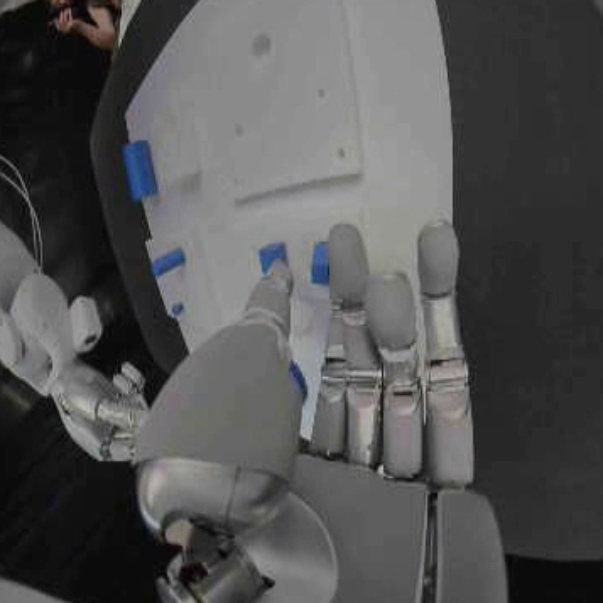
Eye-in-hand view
Is the spot at pixel 504,411 more in the foreground than the spot at pixel 103,391?
(A) Yes
(B) No
-> (A)
Is the spot at pixel 222,306 more in the foreground than the spot at pixel 313,225?
(A) Yes
(B) No
-> (B)
Is the spot at pixel 223,181 more in the foreground than the spot at pixel 397,250?
(A) Yes
(B) No
-> (B)
